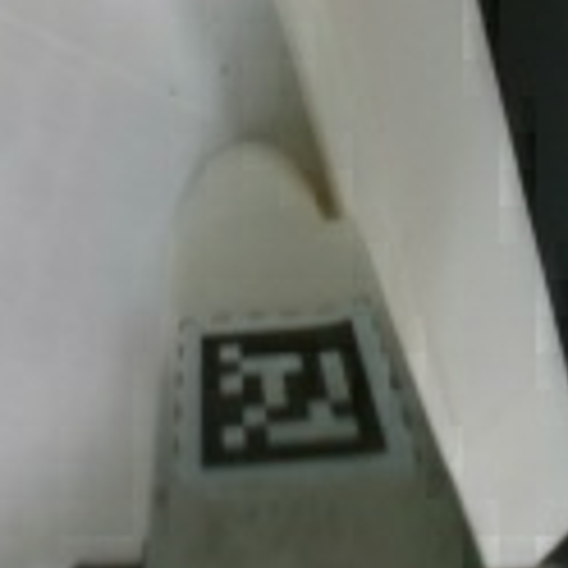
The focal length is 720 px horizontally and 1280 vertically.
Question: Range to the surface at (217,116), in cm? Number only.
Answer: 14.0

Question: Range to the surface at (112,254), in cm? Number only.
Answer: 14.2

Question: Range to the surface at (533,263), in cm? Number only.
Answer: 12.8

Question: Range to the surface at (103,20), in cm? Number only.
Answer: 13.3

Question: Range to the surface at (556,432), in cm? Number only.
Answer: 13.5

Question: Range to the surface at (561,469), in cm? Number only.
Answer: 13.6

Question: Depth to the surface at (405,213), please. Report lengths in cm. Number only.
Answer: 12.3

